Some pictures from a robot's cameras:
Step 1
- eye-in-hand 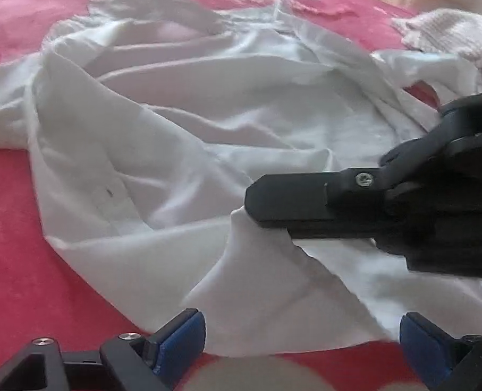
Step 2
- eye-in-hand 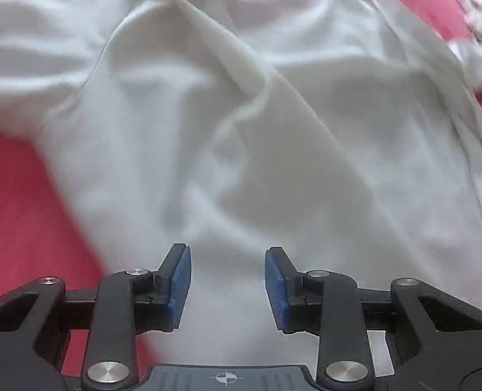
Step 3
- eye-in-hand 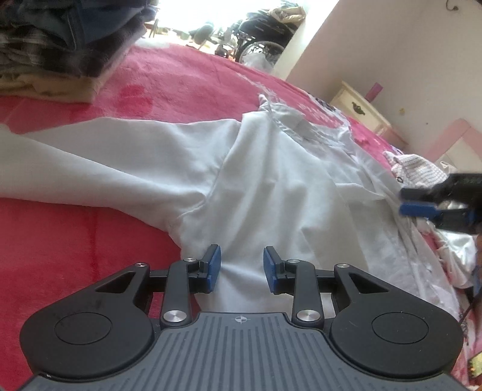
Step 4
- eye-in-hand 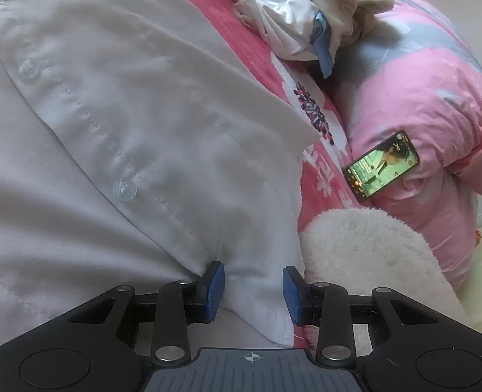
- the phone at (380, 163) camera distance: 47.6 centimetres
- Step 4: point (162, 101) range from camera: 15.6 centimetres
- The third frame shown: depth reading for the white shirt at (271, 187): 21.2 centimetres
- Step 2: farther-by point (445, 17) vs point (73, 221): 33.5 centimetres
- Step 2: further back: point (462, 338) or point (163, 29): Point (163, 29)
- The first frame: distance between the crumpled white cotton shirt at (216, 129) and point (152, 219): 10.7 centimetres
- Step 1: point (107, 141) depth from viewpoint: 28.1 centimetres
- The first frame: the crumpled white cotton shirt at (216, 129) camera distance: 32.6 centimetres
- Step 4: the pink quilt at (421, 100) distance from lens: 45.0 centimetres
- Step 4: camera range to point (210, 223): 14.9 centimetres
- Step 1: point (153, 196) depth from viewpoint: 26.3 centimetres
